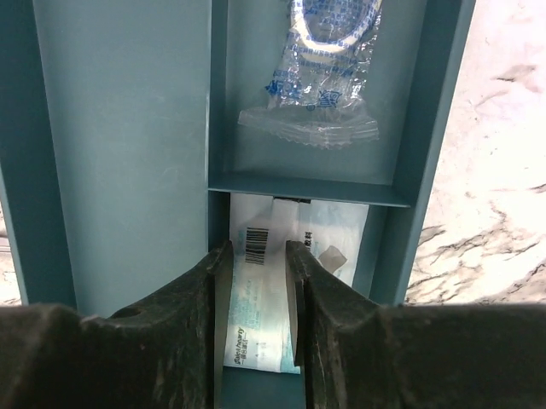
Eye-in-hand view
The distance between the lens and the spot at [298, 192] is 131 millimetres.
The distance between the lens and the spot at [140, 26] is 127 millimetres.
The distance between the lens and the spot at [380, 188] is 138 millimetres.
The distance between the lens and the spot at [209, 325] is 92 millimetres.
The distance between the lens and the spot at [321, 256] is 150 millimetres.
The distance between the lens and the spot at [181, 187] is 148 millimetres.
